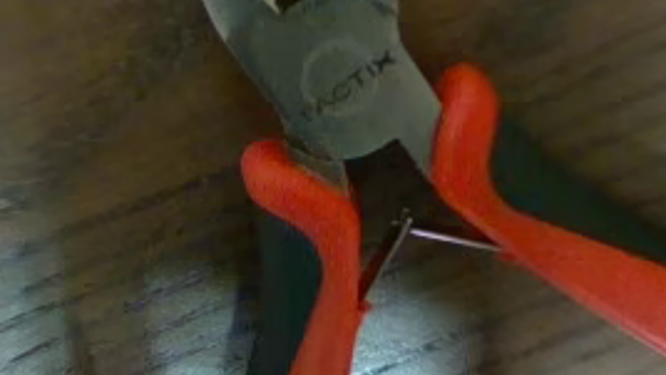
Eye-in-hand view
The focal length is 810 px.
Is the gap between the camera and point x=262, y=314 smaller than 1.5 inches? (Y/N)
N.
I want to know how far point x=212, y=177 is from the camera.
3.4 inches.
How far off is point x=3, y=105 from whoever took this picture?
3.3 inches.
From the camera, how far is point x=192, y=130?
3.3 inches.
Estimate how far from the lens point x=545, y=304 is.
3.7 inches.
